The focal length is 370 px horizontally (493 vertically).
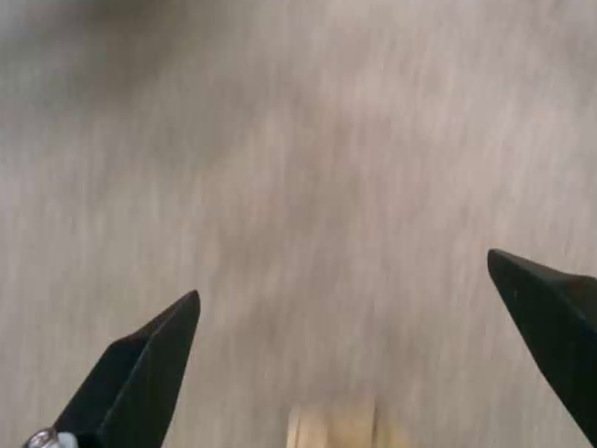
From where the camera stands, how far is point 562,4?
0.477 m

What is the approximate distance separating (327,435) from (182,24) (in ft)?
1.319

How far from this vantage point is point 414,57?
426mm

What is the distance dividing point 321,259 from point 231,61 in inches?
8.94

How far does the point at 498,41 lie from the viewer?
440mm

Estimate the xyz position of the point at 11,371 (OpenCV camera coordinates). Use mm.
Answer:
(-200, 77, 265)

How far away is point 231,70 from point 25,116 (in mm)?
213

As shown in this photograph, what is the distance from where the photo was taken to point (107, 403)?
81mm

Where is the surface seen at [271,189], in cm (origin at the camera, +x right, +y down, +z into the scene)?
(-2.4, -2.4, 33.7)

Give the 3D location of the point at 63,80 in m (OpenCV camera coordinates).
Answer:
(-0.260, -0.119, 0.415)

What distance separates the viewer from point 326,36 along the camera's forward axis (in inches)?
17.59

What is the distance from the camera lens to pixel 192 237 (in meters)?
0.314

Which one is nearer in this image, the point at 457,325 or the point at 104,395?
the point at 104,395

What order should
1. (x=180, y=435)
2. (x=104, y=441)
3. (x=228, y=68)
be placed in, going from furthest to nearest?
(x=228, y=68) > (x=180, y=435) > (x=104, y=441)

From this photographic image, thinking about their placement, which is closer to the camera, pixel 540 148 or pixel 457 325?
pixel 457 325

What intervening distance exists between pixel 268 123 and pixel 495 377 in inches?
10.45

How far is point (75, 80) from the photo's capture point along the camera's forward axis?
415 millimetres

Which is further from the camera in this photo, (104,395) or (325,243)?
(325,243)

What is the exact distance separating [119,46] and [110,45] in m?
0.010

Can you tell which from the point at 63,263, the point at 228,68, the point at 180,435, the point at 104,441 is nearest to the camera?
the point at 104,441

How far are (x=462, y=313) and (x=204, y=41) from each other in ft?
1.197

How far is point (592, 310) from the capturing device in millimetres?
84

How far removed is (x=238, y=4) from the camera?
0.482m
